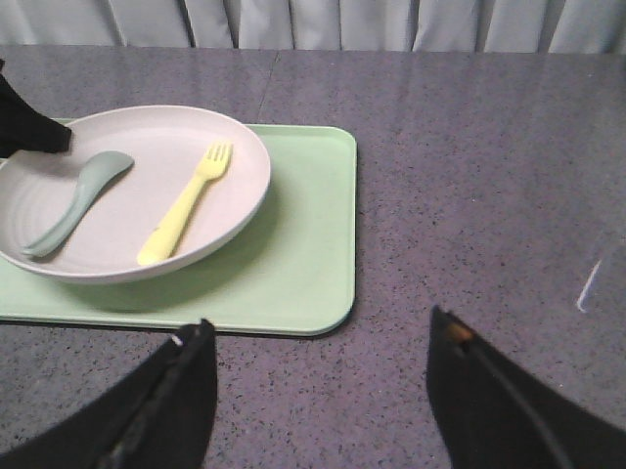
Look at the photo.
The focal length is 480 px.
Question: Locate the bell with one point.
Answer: I don't see the bell anywhere in the frame.

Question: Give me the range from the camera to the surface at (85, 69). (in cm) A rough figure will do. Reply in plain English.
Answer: The camera is separated from the surface at (85, 69) by 66 centimetres.

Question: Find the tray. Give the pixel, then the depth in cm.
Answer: (313, 245), 40 centimetres

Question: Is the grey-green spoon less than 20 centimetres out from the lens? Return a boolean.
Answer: false

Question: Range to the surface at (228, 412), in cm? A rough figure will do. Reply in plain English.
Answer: The picture puts the surface at (228, 412) at a depth of 30 centimetres.

